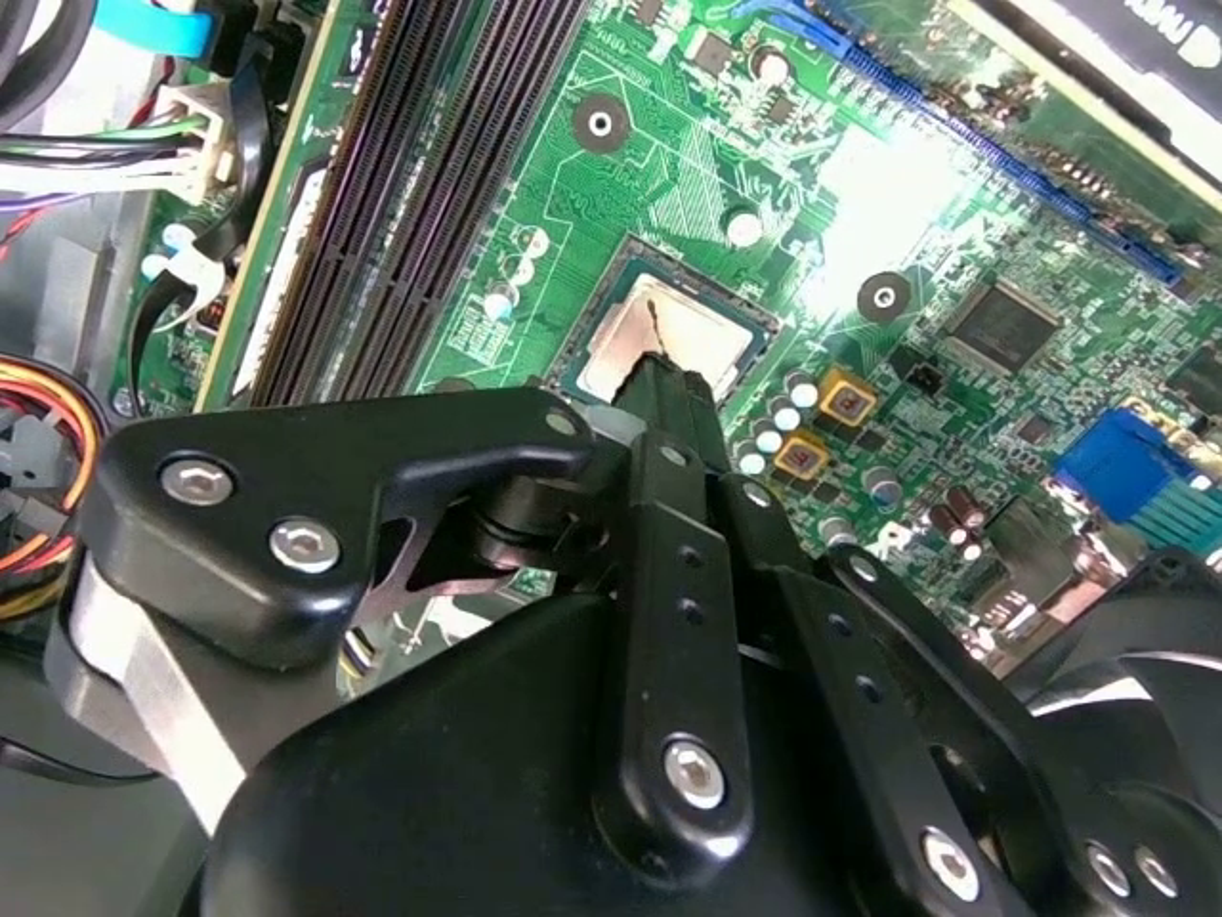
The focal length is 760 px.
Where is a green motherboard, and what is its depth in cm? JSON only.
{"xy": [722, 201], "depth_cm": 16.7}
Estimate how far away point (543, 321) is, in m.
0.183
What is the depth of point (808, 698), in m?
0.084
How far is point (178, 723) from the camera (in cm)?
6.8
